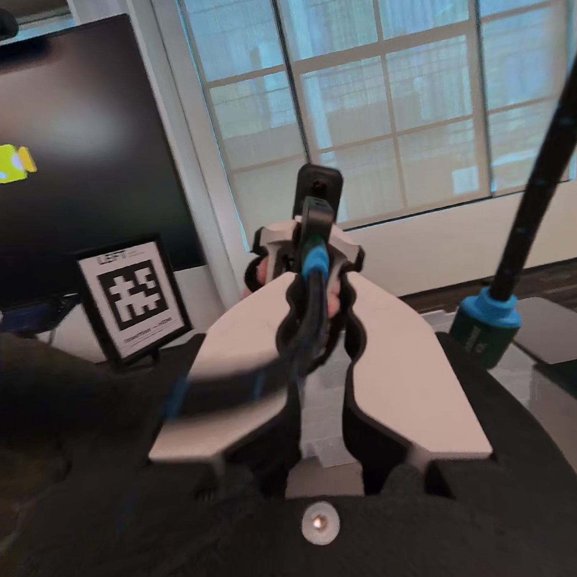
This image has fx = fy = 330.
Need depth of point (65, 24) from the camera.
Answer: The camera is 104.5 inches from point (65, 24).
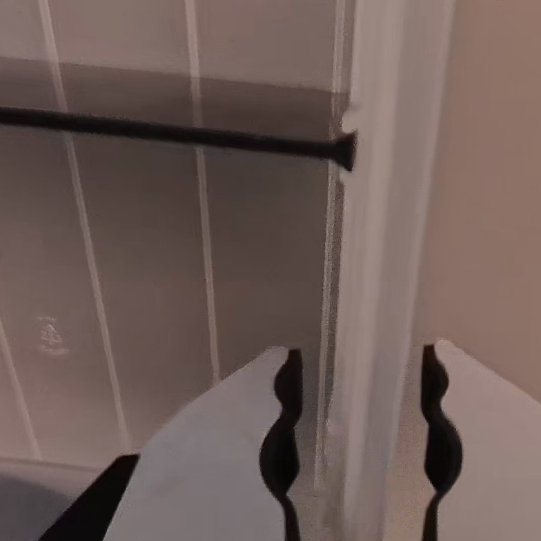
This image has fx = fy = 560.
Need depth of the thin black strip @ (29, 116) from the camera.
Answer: The camera is 5.8 inches from the thin black strip @ (29, 116).
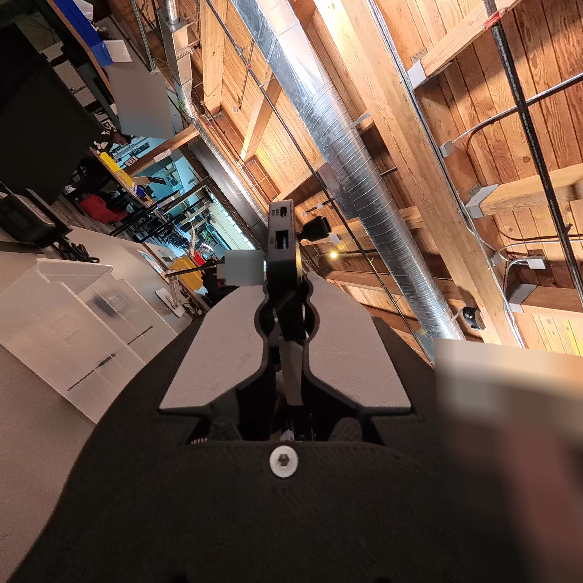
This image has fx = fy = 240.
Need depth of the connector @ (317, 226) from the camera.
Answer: The camera is 4.9 inches from the connector @ (317, 226).
